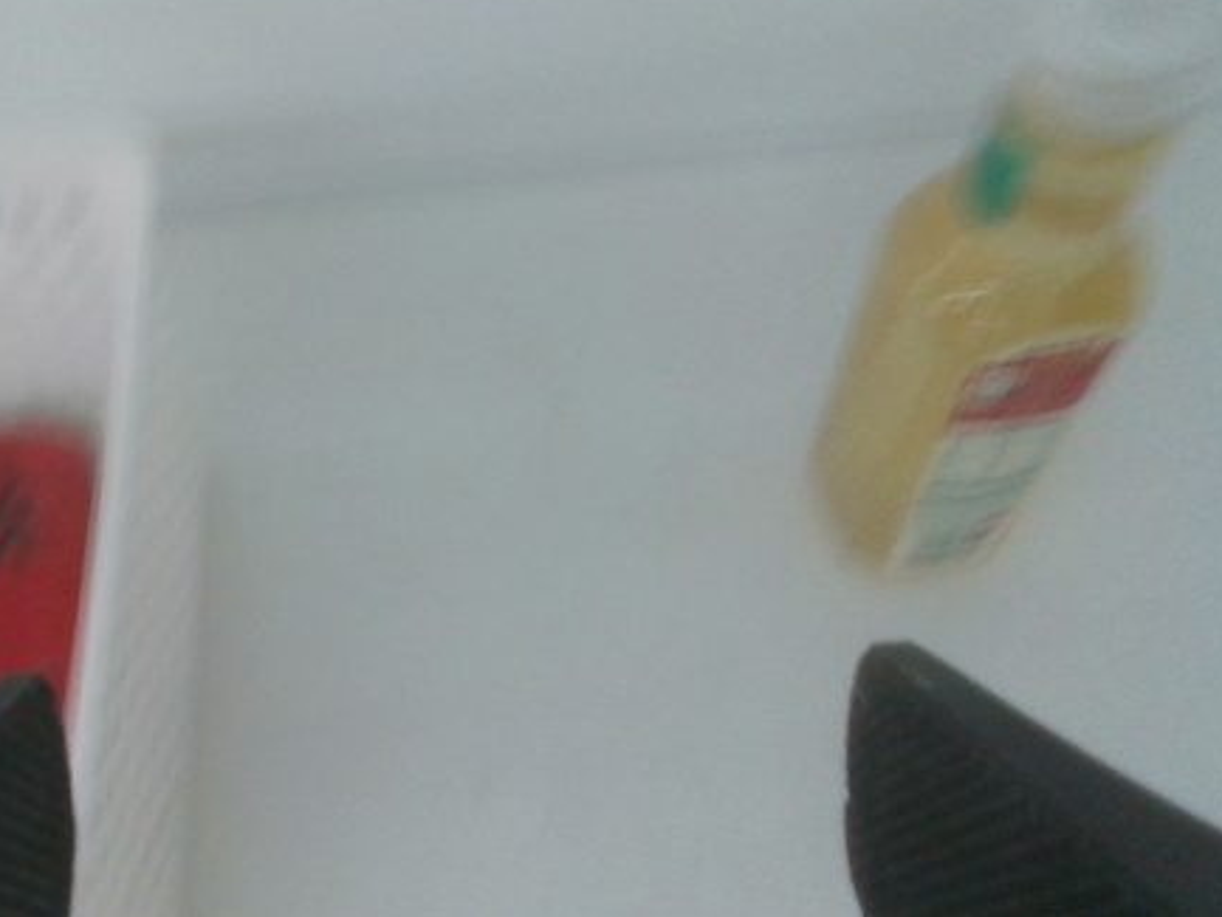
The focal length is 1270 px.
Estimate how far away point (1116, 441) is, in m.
0.456
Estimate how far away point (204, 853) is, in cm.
40.8
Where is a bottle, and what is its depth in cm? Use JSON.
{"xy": [1003, 297], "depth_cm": 33.4}
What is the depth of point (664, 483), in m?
0.469
